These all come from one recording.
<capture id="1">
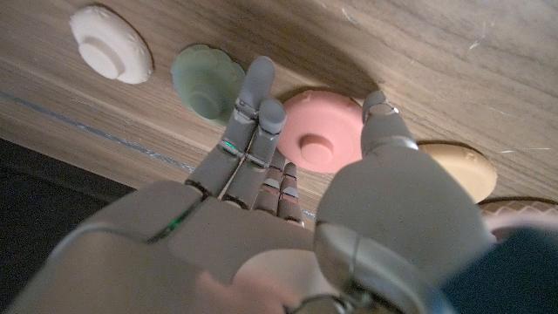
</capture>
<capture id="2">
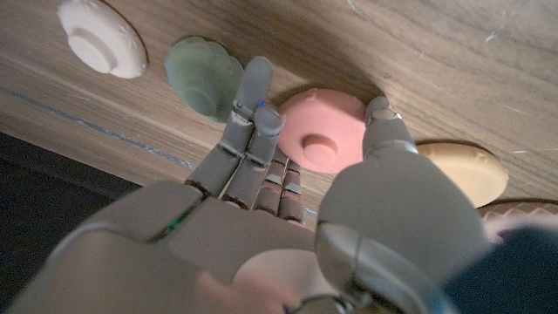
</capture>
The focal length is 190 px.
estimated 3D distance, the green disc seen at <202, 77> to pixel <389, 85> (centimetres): 11.7
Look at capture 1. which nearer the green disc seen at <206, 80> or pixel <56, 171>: green disc seen at <206, 80>
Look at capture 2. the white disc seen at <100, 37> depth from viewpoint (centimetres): 12.7
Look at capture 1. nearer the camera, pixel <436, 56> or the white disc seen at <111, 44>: pixel <436, 56>
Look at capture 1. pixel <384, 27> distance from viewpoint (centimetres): 10.3
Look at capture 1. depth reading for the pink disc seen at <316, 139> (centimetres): 14.8
